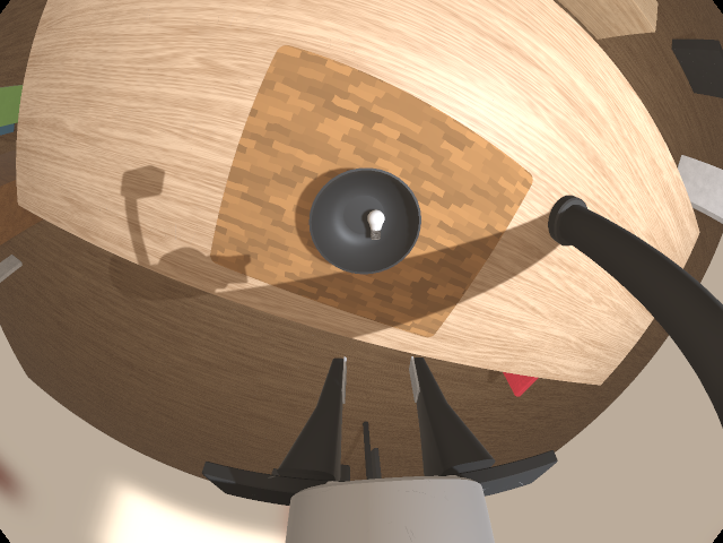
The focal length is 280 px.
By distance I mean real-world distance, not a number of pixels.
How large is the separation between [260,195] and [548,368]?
771mm

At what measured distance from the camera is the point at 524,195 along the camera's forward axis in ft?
1.21

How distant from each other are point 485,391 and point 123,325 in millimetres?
2651

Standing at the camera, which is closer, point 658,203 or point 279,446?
point 658,203

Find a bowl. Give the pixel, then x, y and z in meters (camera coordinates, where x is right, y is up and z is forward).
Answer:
(351, 227), at (-0.013, 0.060, 0.380)

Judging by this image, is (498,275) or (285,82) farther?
(498,275)

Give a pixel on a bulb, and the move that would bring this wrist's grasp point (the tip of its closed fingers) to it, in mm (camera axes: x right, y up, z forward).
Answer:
(375, 223), offset (10, 110, 219)

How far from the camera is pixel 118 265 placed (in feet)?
3.80

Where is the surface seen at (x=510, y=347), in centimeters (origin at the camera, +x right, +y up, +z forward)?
(32.5, -16.7, 52.9)

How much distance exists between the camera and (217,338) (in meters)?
1.42

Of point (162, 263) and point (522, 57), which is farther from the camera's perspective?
point (162, 263)

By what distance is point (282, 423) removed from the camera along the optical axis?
1869mm

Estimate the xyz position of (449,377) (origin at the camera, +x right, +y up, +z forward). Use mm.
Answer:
(579, -699, 1673)

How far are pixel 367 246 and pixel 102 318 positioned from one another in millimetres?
2122

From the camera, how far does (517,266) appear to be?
0.43 meters

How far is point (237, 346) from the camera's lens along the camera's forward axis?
1.46 m

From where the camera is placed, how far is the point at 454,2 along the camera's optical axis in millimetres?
230

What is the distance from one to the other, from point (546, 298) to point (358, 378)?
1354 millimetres

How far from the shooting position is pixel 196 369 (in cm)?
155.5
